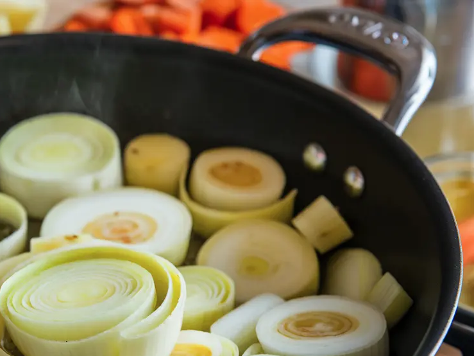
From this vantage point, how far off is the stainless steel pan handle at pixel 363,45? Somewhere near 55 cm.
